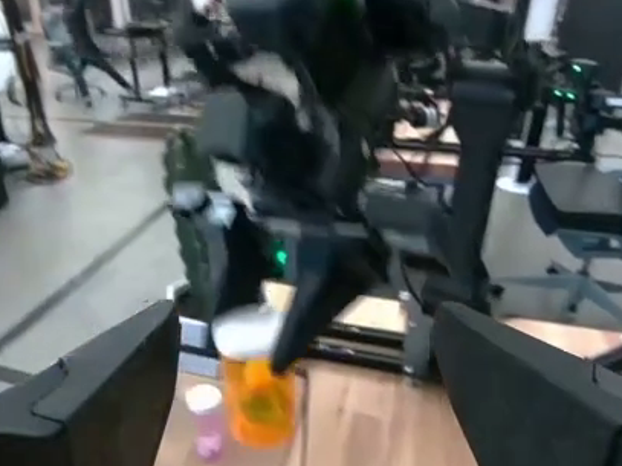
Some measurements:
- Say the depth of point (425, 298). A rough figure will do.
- The depth is 0.7 m.
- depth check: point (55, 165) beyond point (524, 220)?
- Yes
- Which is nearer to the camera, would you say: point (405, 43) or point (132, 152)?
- The closer one is point (405, 43).
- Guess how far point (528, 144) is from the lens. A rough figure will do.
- I'd say 1.8 m.
